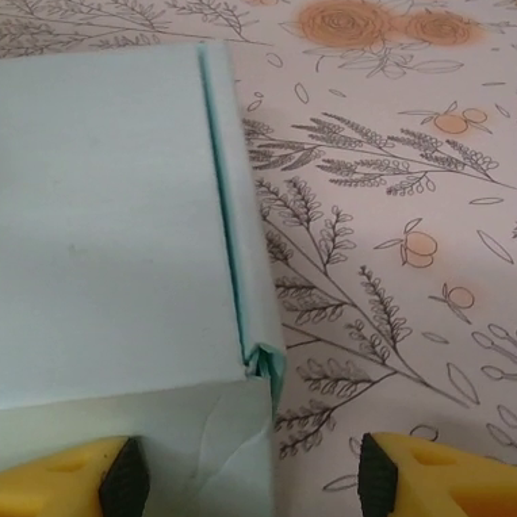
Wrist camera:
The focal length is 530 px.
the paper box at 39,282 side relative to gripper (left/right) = Left.
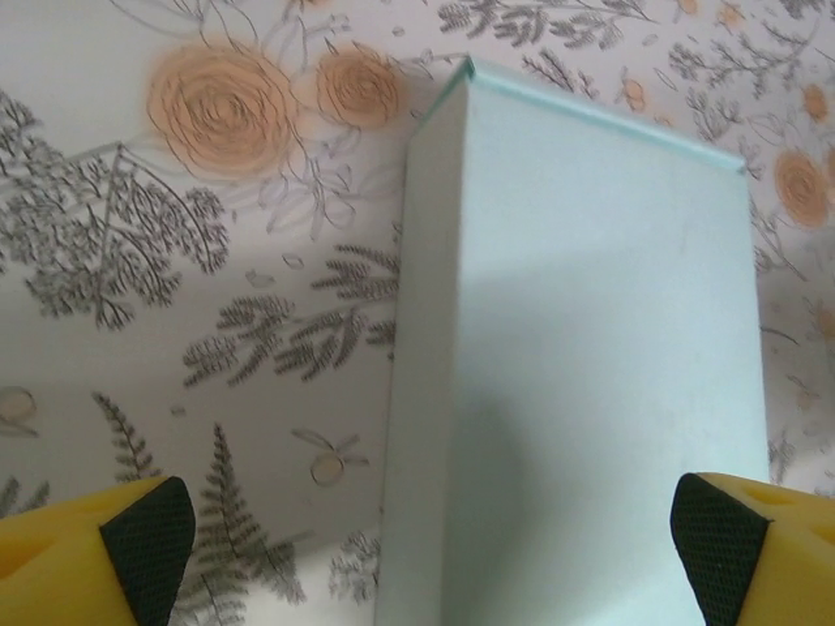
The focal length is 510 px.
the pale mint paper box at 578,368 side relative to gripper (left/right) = Right.
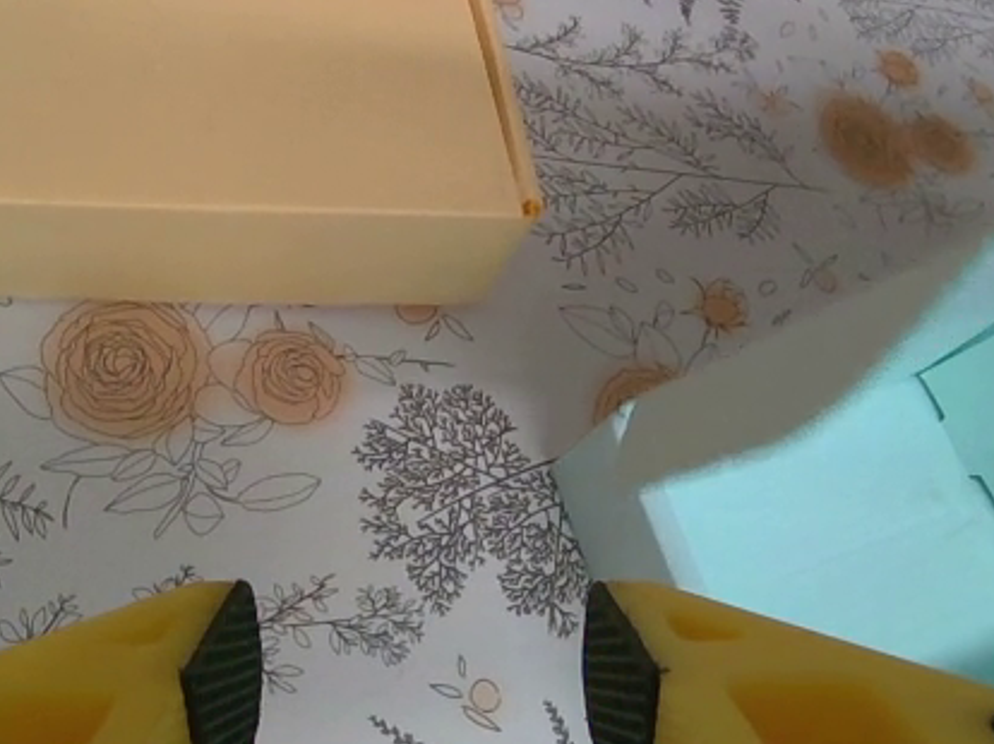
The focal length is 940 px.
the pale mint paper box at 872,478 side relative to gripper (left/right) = Right.
